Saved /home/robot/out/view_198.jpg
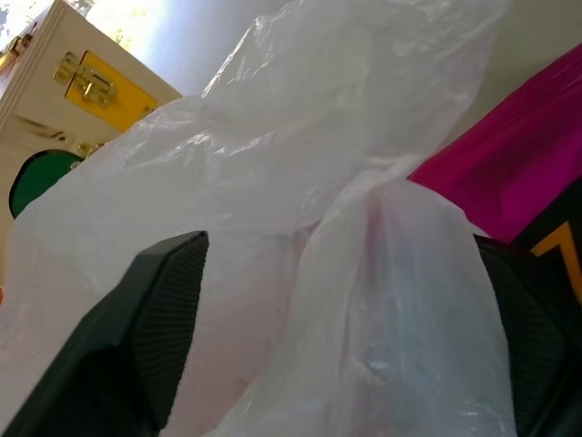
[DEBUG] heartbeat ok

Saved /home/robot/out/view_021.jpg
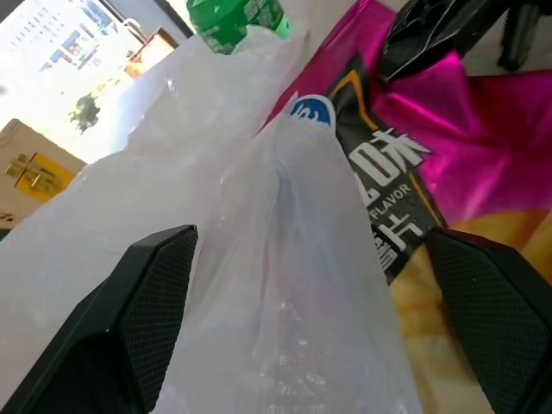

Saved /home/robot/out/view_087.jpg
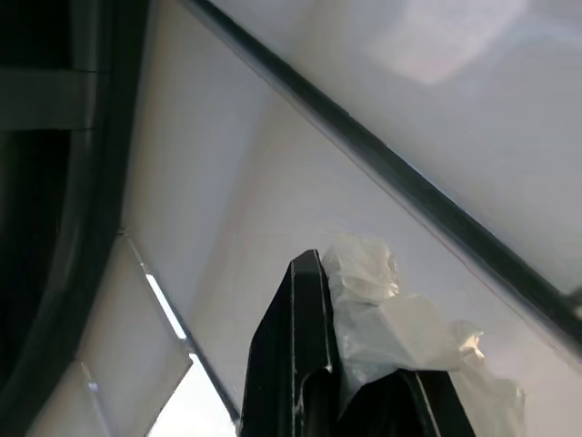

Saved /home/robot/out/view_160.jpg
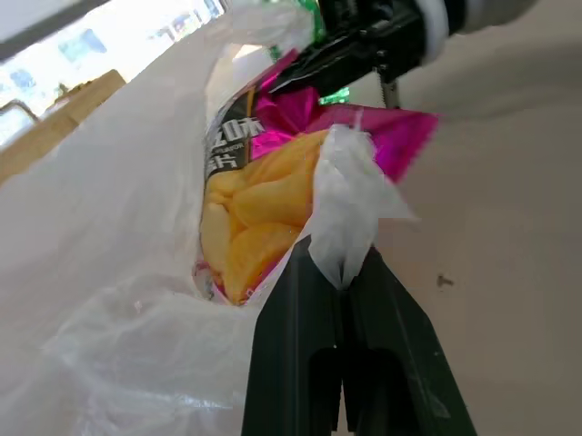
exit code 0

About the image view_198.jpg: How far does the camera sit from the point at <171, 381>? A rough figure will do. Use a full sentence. Seen from the camera, the point at <171, 381> lies at a depth of 8 centimetres.
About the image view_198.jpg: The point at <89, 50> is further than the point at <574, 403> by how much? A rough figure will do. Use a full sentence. The point at <89, 50> is more remote from the camera than the point at <574, 403> by 25 centimetres.
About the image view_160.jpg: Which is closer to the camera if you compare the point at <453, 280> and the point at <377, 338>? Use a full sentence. Between the point at <453, 280> and the point at <377, 338>, the one that comes first in depth is the point at <377, 338>.
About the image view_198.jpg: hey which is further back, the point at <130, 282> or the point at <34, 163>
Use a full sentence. Of the point at <130, 282> and the point at <34, 163>, the more distant from the viewpoint is the point at <34, 163>.
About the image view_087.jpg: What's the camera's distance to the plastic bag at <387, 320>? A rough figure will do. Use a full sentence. Along the camera's viewing axis, the plastic bag at <387, 320> is 6 centimetres out.
